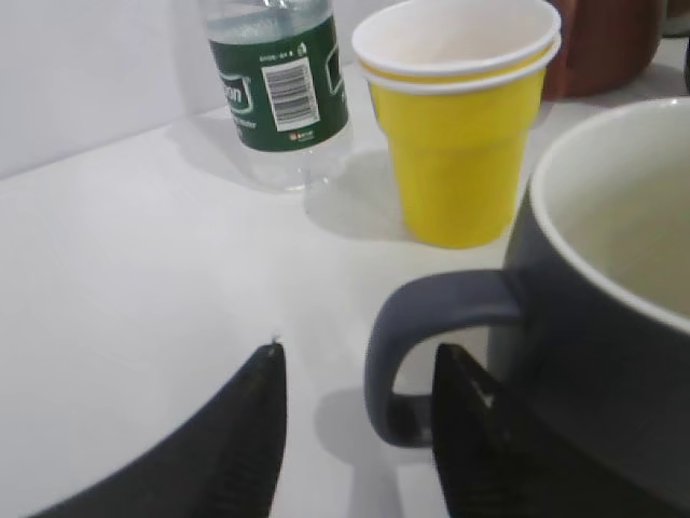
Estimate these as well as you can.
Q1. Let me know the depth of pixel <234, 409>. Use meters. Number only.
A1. 0.088

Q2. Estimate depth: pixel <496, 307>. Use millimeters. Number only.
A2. 105

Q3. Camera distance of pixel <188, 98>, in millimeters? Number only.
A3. 354

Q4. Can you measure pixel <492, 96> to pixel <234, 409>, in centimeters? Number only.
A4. 12.8

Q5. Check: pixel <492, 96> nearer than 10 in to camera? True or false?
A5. true

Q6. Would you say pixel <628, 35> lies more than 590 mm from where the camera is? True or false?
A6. false

